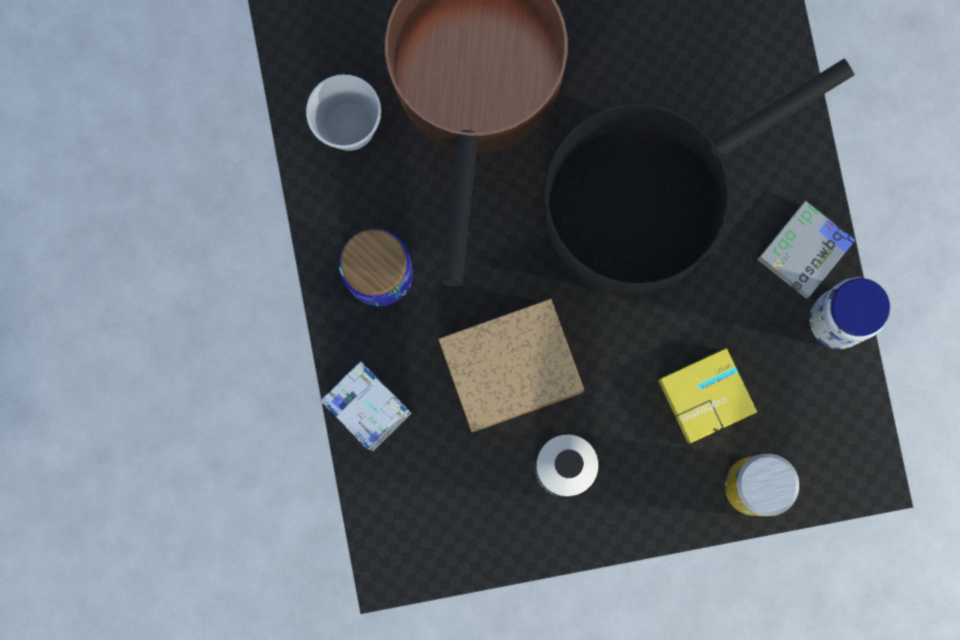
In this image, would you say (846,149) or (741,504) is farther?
(846,149)

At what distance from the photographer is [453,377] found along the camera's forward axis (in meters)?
2.077

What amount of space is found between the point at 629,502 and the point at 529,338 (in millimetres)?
220

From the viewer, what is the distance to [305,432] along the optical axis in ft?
9.917

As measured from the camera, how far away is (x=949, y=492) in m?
2.996

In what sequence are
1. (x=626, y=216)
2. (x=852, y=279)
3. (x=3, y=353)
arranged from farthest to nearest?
(x=3, y=353) > (x=626, y=216) > (x=852, y=279)

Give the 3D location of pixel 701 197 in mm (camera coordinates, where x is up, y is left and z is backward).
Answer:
(140, -253, -2144)

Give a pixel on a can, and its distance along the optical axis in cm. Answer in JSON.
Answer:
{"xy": [762, 485], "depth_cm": 199.3}

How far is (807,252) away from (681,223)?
14.6 cm

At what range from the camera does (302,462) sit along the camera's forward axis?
9.901 feet

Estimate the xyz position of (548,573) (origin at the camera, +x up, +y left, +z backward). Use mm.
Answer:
(-285, -77, -2108)

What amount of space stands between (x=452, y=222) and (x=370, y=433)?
245mm

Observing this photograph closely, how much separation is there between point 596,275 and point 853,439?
0.360 m

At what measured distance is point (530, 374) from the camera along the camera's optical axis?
2076 mm

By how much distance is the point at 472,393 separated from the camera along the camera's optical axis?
2.075 metres

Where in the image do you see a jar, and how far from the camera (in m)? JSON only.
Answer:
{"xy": [376, 267], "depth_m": 2.046}

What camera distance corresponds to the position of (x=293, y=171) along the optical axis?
2.159 meters

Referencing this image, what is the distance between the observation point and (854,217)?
304.3cm

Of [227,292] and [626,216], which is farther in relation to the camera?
[227,292]
